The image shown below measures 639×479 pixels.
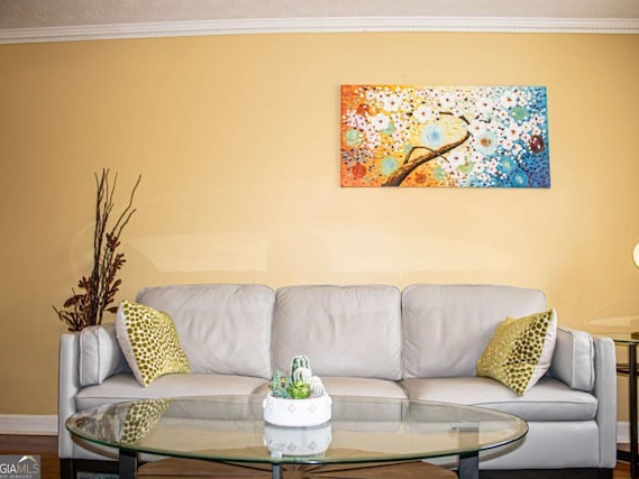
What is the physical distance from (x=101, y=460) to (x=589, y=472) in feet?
6.78

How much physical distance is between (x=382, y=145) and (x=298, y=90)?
2.07 ft

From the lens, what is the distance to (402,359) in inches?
130

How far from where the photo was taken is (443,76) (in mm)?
3922

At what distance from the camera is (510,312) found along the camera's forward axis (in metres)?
3.26

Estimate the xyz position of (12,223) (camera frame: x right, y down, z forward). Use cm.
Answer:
(-193, -10, 406)

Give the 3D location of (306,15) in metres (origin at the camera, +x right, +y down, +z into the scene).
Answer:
(-0.08, -1.37, 3.91)

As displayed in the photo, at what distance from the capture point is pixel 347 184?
3871 mm

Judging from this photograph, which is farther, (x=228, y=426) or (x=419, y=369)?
(x=419, y=369)

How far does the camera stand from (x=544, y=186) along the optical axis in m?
3.82

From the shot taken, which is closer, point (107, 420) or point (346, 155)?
point (107, 420)

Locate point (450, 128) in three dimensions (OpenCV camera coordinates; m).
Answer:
(0.79, -0.67, 3.86)

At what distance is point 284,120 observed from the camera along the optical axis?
3954 mm

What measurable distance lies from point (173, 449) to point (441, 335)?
184 cm

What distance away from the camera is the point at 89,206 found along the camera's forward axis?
13.2ft

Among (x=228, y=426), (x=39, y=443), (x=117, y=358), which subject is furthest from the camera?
(x=39, y=443)

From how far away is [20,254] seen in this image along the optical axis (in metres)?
4.04

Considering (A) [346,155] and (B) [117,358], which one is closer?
(B) [117,358]

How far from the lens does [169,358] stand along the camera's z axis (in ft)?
9.91

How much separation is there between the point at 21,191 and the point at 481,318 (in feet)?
9.55

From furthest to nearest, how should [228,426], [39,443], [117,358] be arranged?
[39,443] → [117,358] → [228,426]

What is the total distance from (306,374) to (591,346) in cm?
144

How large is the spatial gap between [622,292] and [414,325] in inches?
54.6
